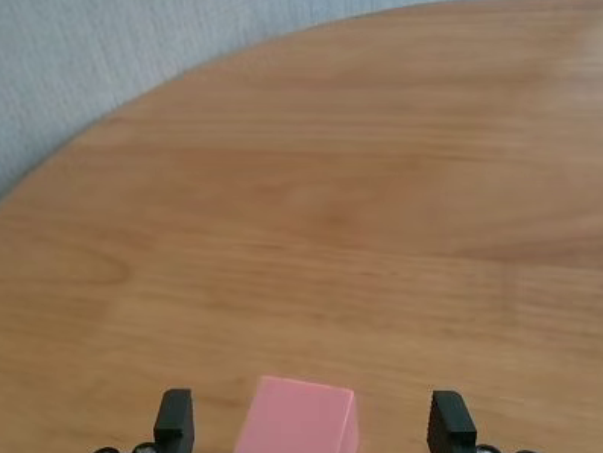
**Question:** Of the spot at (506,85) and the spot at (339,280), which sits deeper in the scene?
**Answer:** The spot at (506,85) is farther.

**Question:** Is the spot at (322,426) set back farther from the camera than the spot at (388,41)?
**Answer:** No

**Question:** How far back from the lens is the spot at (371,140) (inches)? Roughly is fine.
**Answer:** The spot at (371,140) sits about 14 inches away.

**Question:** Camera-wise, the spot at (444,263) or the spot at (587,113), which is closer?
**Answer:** the spot at (444,263)

